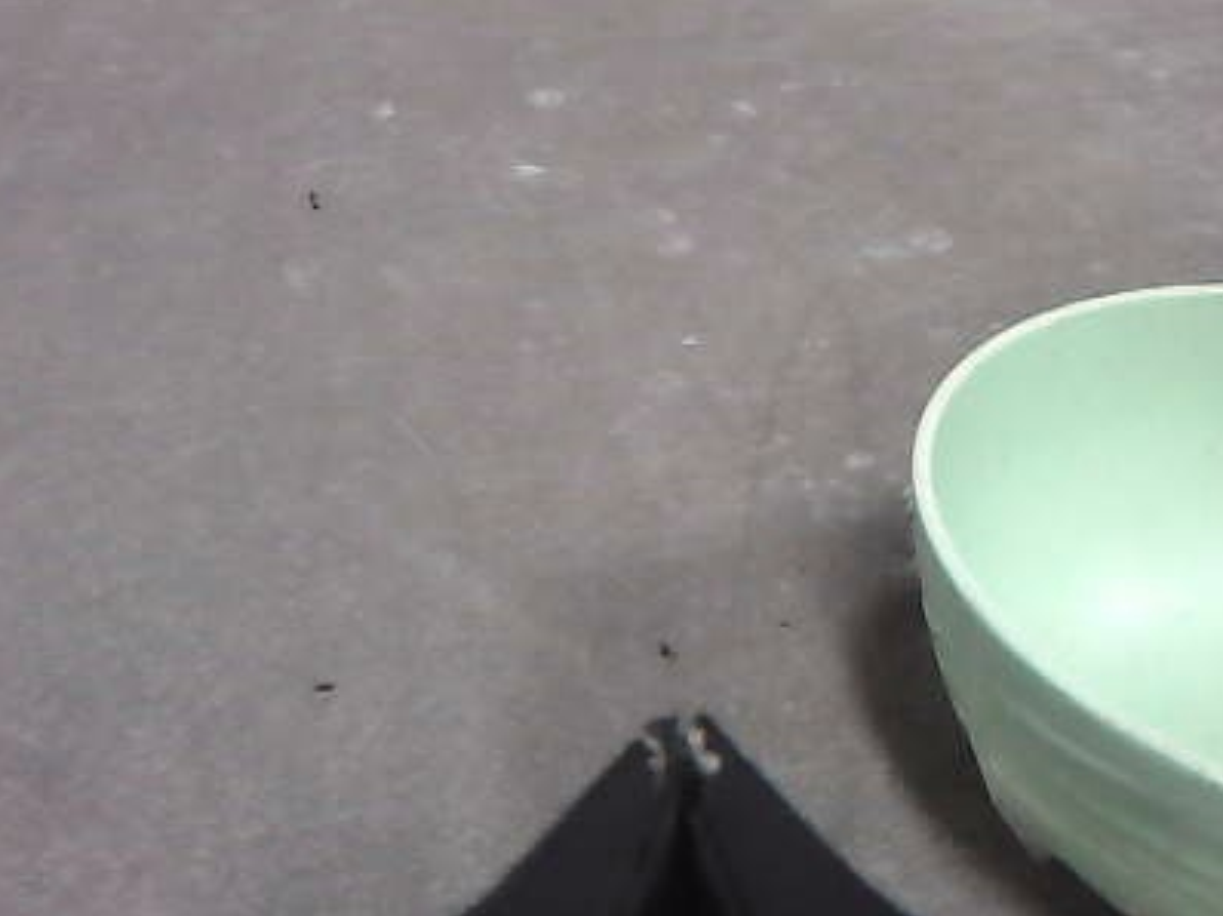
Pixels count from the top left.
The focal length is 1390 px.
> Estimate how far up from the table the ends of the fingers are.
Approx. 112 millimetres.
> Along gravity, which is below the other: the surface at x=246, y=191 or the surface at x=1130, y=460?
The surface at x=246, y=191.
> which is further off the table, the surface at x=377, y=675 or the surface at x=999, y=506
The surface at x=999, y=506.
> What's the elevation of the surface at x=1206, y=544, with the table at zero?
Approx. 24 millimetres.
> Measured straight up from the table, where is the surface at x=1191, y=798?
Approx. 70 millimetres.
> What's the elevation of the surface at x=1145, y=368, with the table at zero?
Approx. 60 millimetres.
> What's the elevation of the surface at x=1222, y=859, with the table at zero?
Approx. 59 millimetres.
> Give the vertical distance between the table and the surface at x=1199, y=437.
Approx. 45 millimetres.
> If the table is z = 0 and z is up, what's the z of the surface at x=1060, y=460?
Approx. 47 millimetres.
